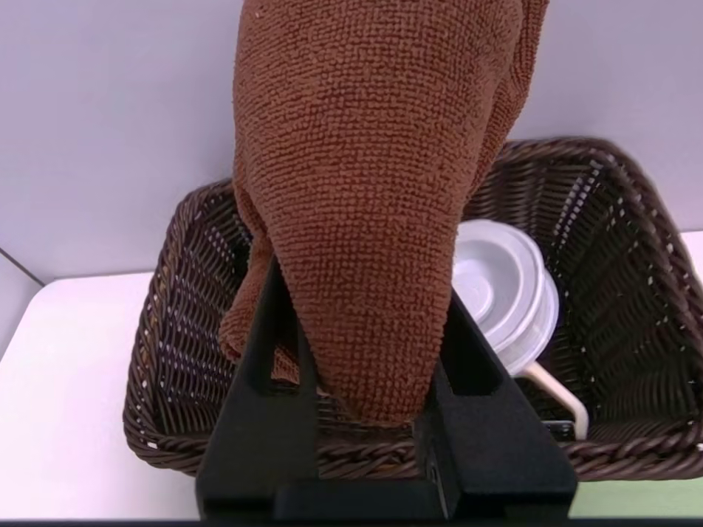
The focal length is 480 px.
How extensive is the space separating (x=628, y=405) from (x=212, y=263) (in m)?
0.27

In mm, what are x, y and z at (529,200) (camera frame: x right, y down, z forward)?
(120, -43, 334)

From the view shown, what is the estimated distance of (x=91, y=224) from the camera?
1.272 feet

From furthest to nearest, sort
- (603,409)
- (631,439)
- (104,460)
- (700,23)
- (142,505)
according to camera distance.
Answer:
(104,460)
(142,505)
(603,409)
(700,23)
(631,439)

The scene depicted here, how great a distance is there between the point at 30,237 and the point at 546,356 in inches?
17.01

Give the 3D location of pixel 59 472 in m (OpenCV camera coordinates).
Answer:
(-0.221, 0.159, 0.341)

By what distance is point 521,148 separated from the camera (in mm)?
308

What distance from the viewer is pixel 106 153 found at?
1.060ft

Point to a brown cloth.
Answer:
[373,181]

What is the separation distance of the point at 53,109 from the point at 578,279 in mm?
364

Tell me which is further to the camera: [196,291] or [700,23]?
[196,291]

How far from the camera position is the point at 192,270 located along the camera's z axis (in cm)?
32.0

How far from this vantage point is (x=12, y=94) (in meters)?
0.28

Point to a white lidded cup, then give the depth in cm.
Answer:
[506,286], 31.9 cm

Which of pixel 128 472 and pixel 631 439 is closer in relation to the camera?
pixel 631 439

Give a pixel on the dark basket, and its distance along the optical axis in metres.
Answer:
[676, 308], 0.239 metres

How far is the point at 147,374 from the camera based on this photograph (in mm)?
261

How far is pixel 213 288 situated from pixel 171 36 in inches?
6.55

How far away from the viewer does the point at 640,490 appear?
0.913 feet

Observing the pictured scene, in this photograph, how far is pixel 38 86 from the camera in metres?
0.28
